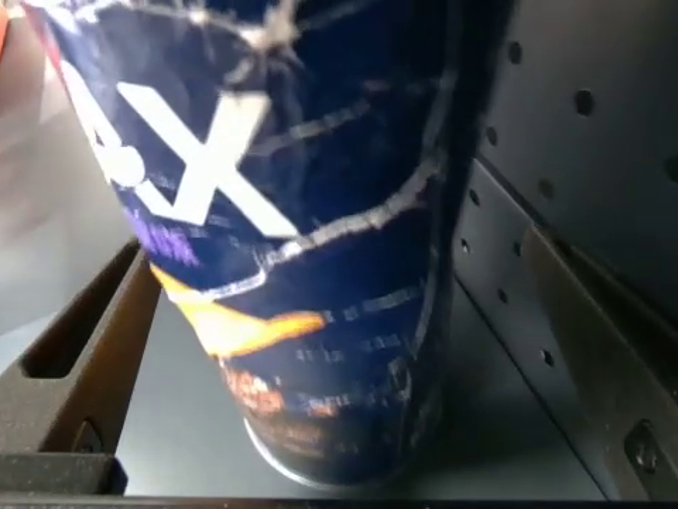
which farther the surface at [86, 160] or the surface at [632, 191]: the surface at [86, 160]
depth order the surface at [572, 115] vs the surface at [656, 423] - farther: the surface at [572, 115]
measured distance the surface at [632, 191] to the surface at [656, 423]: 45mm
the surface at [238, 424] camera distance: 160mm
the surface at [617, 410] distance from lens: 86mm
sensor-to-surface at [663, 342] distance: 85mm
